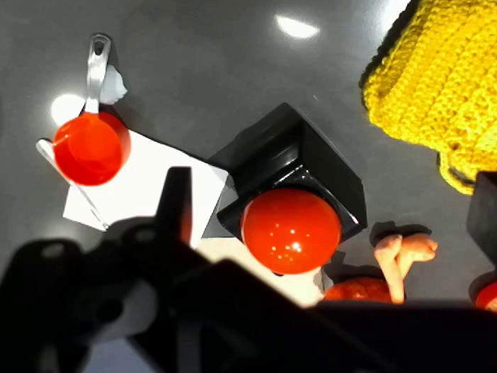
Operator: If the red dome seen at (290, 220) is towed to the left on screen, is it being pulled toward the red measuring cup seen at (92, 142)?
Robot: yes
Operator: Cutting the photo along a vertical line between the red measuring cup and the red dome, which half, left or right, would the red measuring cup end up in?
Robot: left
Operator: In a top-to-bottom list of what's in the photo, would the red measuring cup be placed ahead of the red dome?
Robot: yes
